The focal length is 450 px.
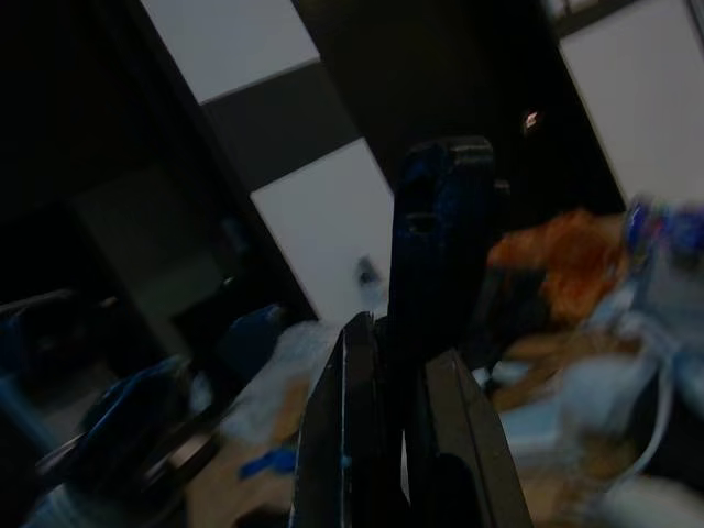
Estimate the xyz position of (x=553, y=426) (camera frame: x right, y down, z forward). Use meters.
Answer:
(0.129, 0.107, 0.283)

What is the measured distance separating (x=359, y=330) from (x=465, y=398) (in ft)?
0.084

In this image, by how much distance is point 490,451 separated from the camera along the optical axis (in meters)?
0.067

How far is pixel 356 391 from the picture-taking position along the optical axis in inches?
2.97

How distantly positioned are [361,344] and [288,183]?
1.000 m

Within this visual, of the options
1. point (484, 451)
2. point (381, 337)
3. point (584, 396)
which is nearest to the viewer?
point (484, 451)

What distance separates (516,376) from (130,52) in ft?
3.359

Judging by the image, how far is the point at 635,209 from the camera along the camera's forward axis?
389mm

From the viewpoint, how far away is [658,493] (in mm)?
196

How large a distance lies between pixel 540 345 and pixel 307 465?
362 mm

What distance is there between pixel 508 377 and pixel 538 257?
15.0 centimetres

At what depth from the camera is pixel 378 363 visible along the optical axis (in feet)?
0.271

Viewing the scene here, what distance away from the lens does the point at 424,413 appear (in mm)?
72

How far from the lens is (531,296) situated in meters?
0.407

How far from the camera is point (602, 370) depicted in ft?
0.883

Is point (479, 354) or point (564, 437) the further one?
point (479, 354)

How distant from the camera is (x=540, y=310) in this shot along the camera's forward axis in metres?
0.405

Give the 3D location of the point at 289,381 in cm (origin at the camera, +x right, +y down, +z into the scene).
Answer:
(-7.3, 14.7, 53.4)

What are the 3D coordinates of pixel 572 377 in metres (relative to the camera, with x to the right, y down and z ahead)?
(0.138, 0.075, 0.277)

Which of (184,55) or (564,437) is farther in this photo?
(184,55)

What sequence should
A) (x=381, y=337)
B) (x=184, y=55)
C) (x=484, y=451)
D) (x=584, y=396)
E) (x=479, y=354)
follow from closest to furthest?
(x=484, y=451) < (x=381, y=337) < (x=584, y=396) < (x=479, y=354) < (x=184, y=55)

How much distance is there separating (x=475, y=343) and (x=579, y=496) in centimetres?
16.9

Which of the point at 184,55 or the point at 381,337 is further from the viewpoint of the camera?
the point at 184,55
